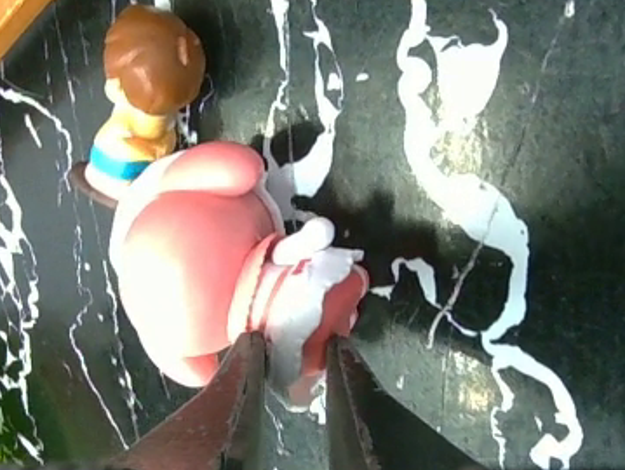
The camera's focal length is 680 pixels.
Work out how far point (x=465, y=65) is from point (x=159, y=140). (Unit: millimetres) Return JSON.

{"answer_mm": 77}

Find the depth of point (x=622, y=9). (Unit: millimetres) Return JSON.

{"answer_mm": 118}

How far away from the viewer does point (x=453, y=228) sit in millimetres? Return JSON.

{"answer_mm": 145}

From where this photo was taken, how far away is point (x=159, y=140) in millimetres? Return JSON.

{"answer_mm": 170}

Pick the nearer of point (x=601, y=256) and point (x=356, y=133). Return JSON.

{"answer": "point (x=601, y=256)"}

